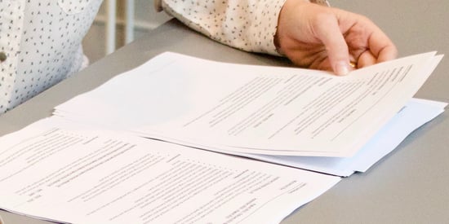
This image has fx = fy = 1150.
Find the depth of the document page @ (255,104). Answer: I'd estimate 93 centimeters.
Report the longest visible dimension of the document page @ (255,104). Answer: I'd say 29 centimeters.
